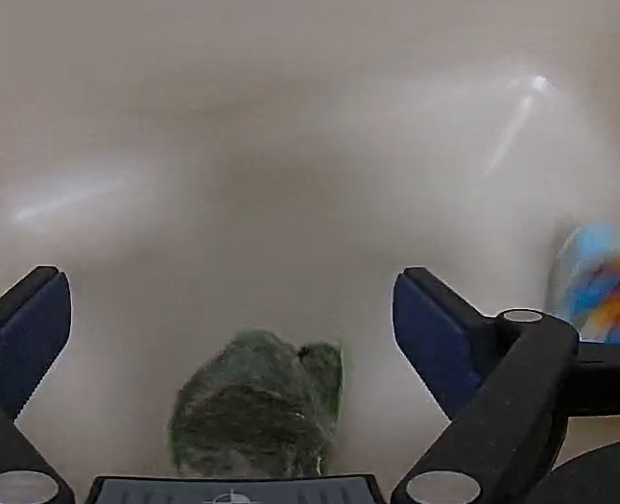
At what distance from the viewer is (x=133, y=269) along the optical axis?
256mm

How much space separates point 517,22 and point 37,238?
21.4 cm

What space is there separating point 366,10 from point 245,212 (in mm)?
88

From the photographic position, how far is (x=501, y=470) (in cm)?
7.1

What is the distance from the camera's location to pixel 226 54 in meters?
0.241

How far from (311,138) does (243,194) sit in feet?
0.123

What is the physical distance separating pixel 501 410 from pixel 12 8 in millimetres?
176

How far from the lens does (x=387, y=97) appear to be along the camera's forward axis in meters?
0.293

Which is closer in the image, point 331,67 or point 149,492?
point 149,492

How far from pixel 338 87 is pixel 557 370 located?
0.208m

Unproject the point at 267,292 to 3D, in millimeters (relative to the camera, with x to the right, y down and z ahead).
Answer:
(-15, 15, 259)

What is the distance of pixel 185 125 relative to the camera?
0.867 ft

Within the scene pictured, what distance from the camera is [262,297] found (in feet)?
0.845

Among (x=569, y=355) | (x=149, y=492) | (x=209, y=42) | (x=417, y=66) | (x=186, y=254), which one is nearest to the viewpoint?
(x=149, y=492)

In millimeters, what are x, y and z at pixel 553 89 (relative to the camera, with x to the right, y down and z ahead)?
(111, -69, 304)

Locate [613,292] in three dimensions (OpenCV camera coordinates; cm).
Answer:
(11.0, 1.8, 24.4)

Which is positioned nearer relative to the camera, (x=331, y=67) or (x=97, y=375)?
(x=97, y=375)

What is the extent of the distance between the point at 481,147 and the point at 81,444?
0.196 meters

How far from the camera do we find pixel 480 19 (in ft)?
0.906

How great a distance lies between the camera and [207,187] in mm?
274

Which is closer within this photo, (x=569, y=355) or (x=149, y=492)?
(x=149, y=492)

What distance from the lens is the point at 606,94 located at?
289mm

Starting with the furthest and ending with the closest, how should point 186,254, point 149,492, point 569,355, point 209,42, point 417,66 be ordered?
1. point 417,66
2. point 186,254
3. point 209,42
4. point 569,355
5. point 149,492
